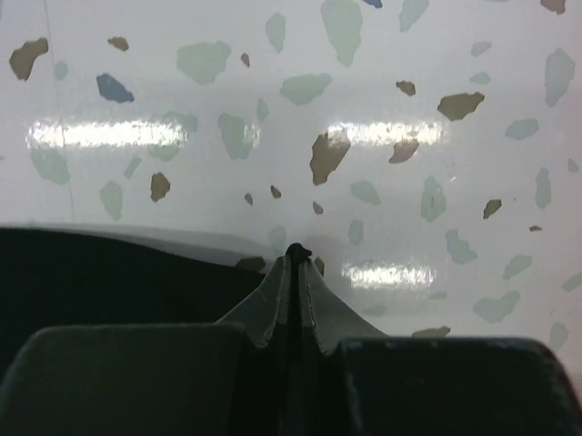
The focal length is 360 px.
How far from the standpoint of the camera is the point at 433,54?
0.14 metres

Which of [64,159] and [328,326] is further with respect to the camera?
[64,159]

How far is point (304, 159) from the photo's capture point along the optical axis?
152 millimetres

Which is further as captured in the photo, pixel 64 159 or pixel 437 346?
pixel 64 159

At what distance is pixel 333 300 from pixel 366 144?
0.08 metres

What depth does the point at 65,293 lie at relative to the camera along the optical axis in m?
0.16

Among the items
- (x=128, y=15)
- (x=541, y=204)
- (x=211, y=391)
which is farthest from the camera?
(x=541, y=204)

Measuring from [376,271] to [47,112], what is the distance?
155 millimetres

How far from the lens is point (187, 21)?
0.456ft

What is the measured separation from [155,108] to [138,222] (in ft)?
0.16

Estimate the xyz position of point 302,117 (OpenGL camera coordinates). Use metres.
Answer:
(0.002, 0.044, -0.148)

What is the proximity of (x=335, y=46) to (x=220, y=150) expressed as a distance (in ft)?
0.20

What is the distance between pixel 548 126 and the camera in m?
0.15

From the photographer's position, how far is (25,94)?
144 mm

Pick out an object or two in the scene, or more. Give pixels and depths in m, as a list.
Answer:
- black cloth (109, 272): 0.158 m

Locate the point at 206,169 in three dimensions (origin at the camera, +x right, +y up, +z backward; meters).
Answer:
(-0.039, 0.023, -0.152)

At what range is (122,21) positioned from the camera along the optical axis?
139 millimetres

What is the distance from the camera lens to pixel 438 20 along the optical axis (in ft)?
0.46
